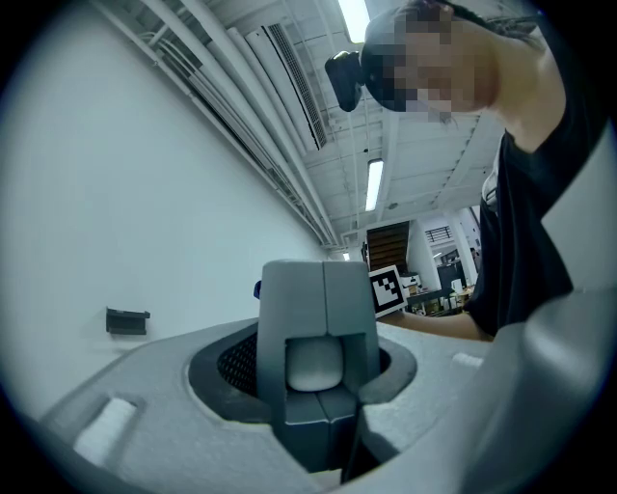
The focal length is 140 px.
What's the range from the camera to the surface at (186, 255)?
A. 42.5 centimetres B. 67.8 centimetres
B.
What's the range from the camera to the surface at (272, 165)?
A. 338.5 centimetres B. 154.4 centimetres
B.
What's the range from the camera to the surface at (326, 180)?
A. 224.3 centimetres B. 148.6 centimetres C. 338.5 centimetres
A.
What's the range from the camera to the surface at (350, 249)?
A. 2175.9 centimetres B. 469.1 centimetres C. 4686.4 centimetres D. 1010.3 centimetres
B.
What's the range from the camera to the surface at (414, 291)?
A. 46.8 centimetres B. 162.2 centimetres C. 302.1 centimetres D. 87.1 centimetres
C.
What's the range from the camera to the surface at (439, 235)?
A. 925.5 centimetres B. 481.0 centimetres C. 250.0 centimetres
B.
